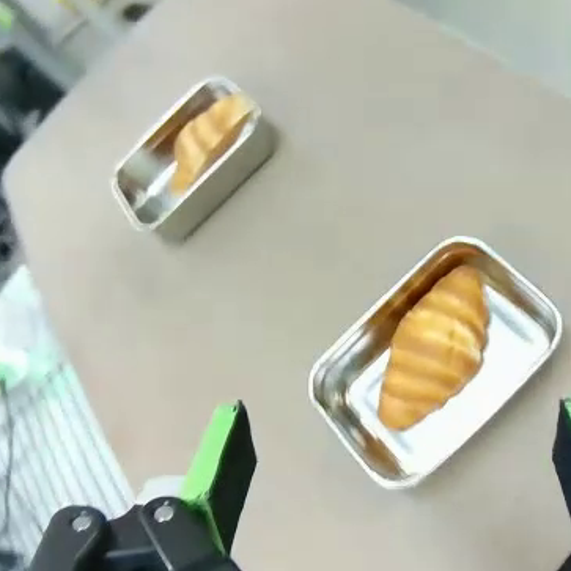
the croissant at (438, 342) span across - 7.1 cm
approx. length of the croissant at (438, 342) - 11.9 cm
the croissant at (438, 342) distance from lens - 43.1 cm
